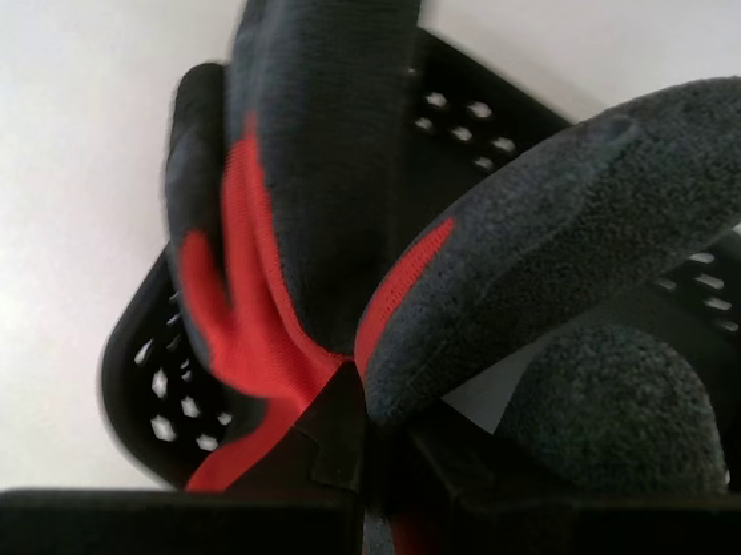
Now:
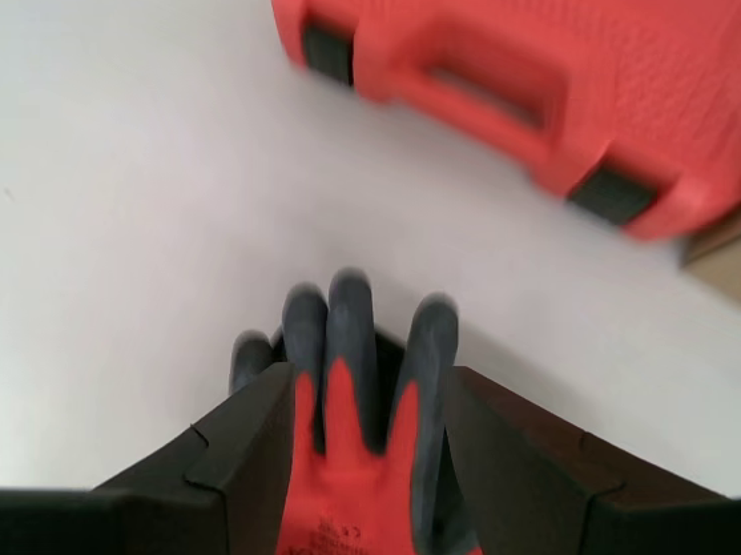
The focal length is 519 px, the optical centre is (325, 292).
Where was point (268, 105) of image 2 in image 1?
out of view
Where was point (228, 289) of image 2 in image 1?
[182, 33]
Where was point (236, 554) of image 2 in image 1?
on the gripper
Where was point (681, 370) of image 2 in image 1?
out of view
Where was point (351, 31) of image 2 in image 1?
out of view
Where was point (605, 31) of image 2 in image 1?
out of view
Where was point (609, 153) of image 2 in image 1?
out of view
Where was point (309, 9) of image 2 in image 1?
out of view
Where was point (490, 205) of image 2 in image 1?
out of view
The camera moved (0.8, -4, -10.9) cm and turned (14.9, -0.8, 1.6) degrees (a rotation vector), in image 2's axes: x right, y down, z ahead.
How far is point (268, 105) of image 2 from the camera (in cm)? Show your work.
Same point in image 1: out of view, so can't triangulate
Depth ≈ 33.9 cm
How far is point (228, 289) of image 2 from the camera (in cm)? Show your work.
Same point in image 1: (182, 33)
Lens distortion: small
Without the rotation = (182, 33) rotated by (-14.9, 0.8, -1.6) degrees = (197, 189)
Parallax in y = 189 − 289 = -100 px
Pixels from centre = 189 − 292 = -103 px
Depth = (focal length × move down − pixels from centre × move ahead) ÷ parallax = (519 × (-4) − (-103) × (-10.9)) ÷ (-100) = (-2076 − 1122.7) ÷ (-100) = -3198.7 ÷ (-100) = 32.0 cm
